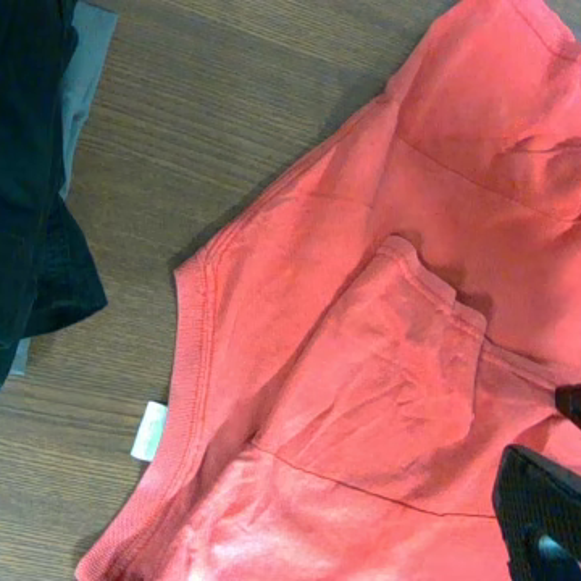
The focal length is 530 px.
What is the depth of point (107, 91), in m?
0.32
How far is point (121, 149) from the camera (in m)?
0.32
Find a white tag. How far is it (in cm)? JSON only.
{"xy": [149, 434], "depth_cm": 31.2}
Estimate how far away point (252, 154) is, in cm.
33.4
